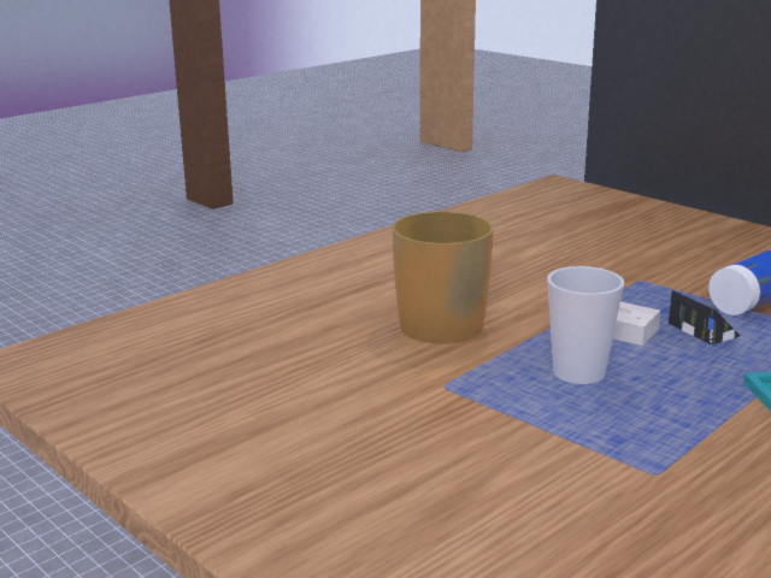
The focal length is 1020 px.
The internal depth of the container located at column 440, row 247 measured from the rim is 10.3 centimetres.
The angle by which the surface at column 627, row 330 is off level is 90°.
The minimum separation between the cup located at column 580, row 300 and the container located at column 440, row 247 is 7.9 centimetres.
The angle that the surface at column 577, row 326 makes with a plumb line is 6°.
